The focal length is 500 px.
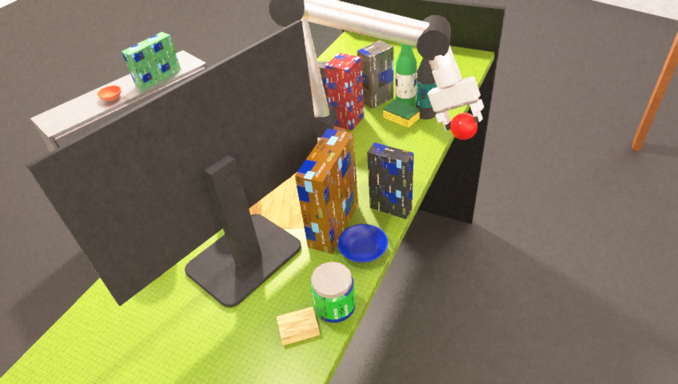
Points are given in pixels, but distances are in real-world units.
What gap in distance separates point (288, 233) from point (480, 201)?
1.457 meters

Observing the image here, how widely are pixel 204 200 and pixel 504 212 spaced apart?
5.585 feet

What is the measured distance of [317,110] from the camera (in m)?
1.237

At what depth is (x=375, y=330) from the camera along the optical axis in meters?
1.894

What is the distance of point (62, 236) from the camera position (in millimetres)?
2395

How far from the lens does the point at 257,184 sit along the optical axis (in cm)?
102.1

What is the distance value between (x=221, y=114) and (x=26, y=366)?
2.005 ft

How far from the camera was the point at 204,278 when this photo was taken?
1.051 meters

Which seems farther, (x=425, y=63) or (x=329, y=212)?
(x=425, y=63)

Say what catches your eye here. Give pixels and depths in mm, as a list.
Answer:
- bottle (406, 76): 1390 mm
- bowl (362, 242): 1097 mm
- jar (333, 292): 897 mm
- sponge (401, 113): 1399 mm

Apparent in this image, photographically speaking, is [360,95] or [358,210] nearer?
[358,210]

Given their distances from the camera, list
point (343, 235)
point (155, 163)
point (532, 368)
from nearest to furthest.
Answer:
1. point (155, 163)
2. point (343, 235)
3. point (532, 368)

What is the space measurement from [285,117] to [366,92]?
52.2 cm

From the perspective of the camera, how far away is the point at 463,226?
7.368 ft

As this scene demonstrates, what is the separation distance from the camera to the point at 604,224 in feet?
7.181

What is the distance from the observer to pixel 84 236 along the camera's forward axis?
0.763 metres

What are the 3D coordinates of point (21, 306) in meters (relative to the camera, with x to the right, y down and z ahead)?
(-1.349, 0.485, 2.107)

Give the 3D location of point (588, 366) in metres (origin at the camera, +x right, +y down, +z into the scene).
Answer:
(0.871, 0.606, 1.727)
